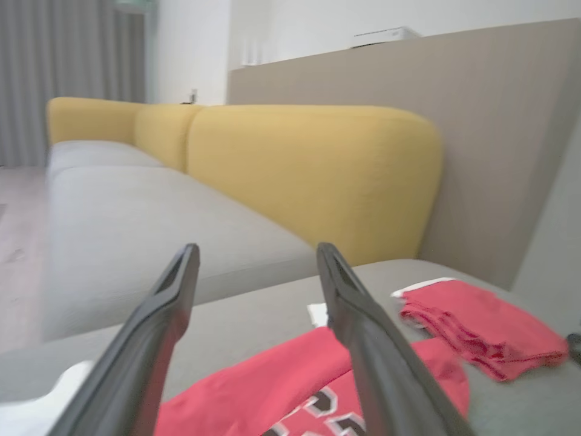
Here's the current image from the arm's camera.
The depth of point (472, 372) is 32.2 cm.
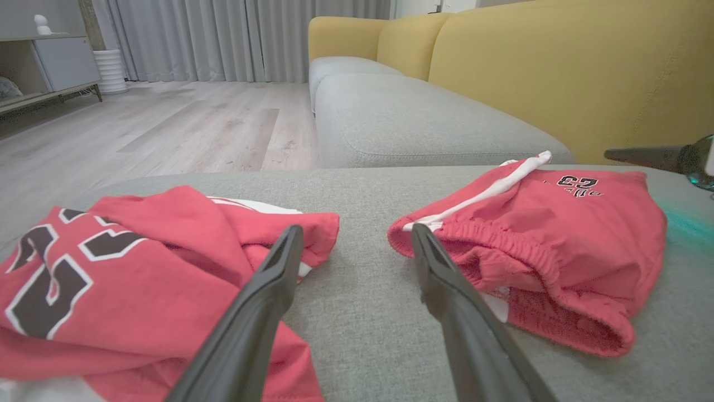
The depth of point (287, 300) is 8.1 cm.
